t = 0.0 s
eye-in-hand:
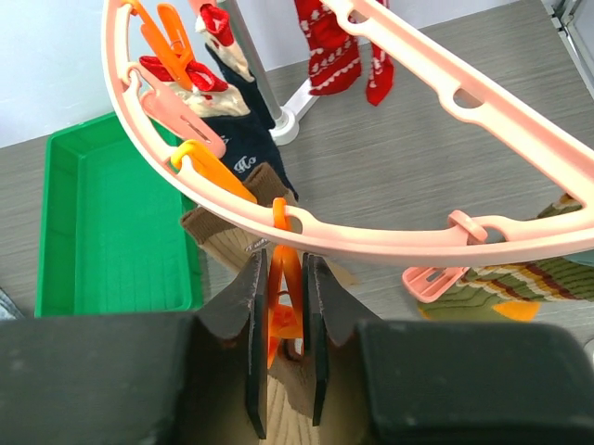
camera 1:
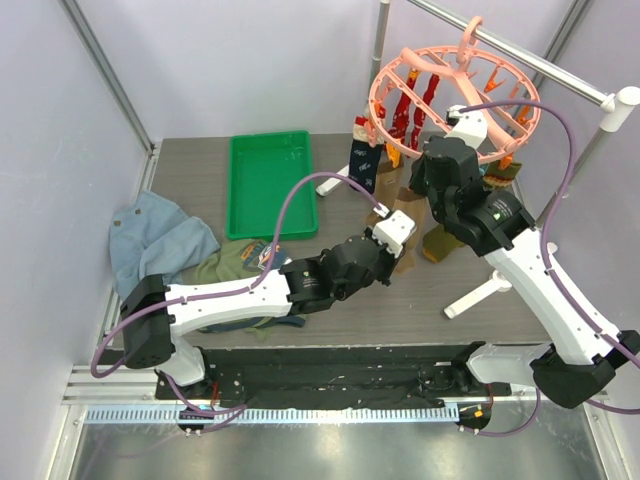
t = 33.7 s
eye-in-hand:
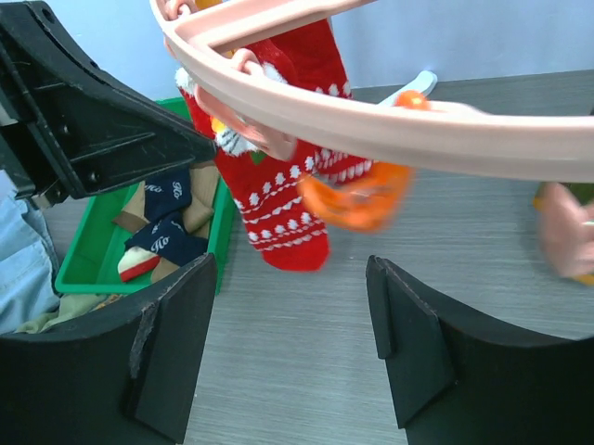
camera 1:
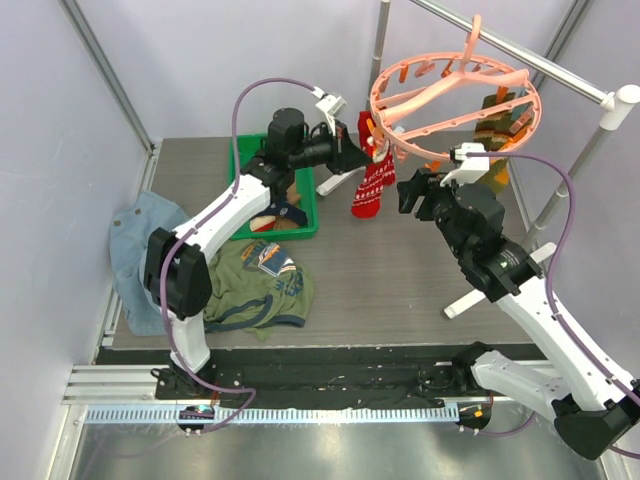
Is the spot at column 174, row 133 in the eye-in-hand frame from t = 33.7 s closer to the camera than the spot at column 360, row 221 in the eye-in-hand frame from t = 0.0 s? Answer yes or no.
Yes.
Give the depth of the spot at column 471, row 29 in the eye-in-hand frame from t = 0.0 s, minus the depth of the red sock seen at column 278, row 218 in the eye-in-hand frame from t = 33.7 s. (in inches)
10.5
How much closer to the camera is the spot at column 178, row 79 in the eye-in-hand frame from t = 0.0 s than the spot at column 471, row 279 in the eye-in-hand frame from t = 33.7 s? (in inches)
7.4
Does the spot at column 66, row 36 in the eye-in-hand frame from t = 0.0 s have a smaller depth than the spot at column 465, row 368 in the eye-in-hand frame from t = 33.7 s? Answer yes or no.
No.
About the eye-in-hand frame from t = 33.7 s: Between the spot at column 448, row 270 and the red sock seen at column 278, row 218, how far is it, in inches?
10.1
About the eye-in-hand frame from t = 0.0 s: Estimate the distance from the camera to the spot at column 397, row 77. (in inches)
23.1
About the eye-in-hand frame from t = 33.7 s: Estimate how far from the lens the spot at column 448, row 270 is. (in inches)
17.9
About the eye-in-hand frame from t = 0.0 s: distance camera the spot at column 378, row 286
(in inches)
19.1
